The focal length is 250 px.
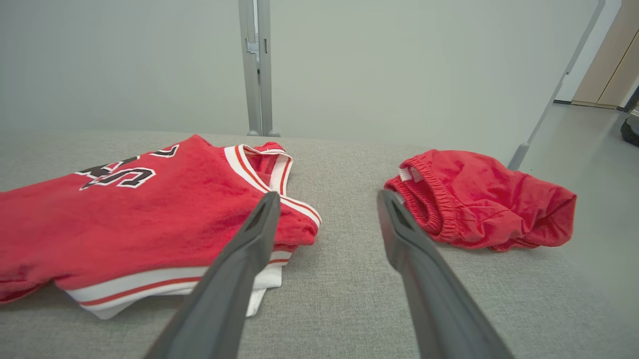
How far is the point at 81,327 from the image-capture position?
0.166 m

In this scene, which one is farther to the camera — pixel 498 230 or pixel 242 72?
pixel 242 72

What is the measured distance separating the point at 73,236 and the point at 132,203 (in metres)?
0.041

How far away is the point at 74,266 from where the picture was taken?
0.494ft

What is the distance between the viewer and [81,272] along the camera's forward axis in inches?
5.92

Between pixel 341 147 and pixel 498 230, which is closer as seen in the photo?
pixel 498 230

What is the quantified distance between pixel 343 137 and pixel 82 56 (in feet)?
2.259

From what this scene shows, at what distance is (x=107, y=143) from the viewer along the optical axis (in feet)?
1.240

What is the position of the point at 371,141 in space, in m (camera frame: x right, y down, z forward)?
(0.163, -0.113, 0.753)

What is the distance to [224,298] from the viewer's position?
0.062 meters

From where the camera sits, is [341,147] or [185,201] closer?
[185,201]

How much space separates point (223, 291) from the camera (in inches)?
2.50

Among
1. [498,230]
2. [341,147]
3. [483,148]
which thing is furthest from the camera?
[483,148]

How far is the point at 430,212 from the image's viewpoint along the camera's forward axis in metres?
0.258

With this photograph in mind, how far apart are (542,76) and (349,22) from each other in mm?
580

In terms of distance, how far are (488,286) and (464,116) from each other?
0.642m

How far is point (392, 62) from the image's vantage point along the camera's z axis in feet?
2.053

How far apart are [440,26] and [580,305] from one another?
2.016 ft

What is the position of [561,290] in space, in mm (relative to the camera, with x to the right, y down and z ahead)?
(238, 110, 227)

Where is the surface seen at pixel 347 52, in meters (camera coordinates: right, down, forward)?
(0.074, -0.314, 0.607)

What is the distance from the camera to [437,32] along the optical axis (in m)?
0.590

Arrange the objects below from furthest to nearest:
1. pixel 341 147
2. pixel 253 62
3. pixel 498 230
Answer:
pixel 253 62
pixel 341 147
pixel 498 230

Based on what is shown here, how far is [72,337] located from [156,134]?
1.112 feet
